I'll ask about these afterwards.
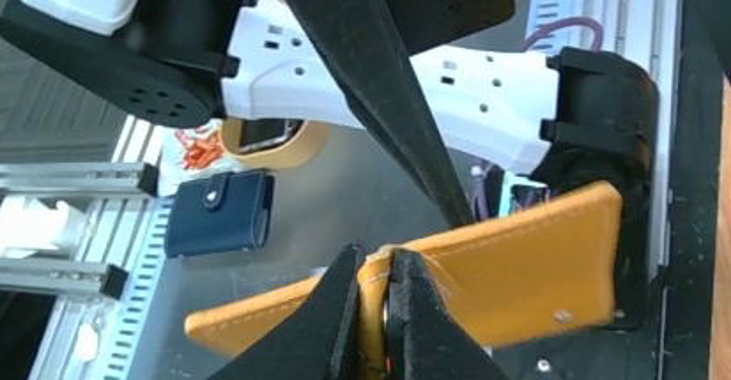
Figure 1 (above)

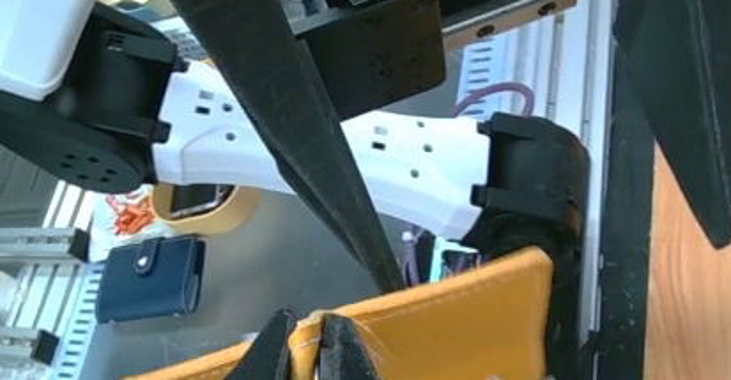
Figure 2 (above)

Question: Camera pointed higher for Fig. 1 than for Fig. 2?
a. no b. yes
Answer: a

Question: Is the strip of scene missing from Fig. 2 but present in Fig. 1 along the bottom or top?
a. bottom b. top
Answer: a

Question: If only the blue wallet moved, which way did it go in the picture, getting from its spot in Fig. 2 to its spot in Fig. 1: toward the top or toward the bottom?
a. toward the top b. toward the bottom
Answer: a

